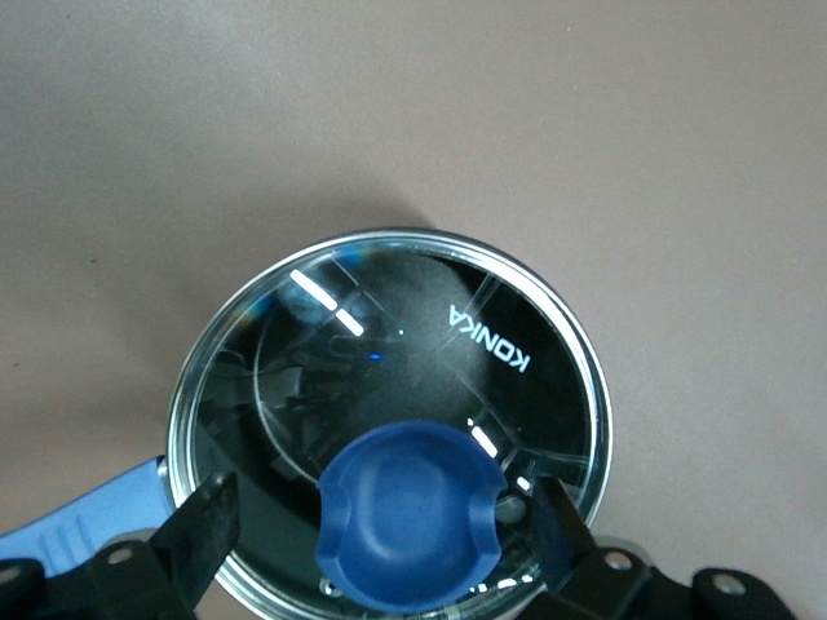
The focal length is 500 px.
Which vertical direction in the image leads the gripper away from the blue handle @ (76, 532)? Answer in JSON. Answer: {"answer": "up"}
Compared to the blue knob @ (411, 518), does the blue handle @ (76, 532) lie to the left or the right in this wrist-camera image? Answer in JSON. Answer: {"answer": "left"}
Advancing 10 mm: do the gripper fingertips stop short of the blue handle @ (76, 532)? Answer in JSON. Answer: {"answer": true}
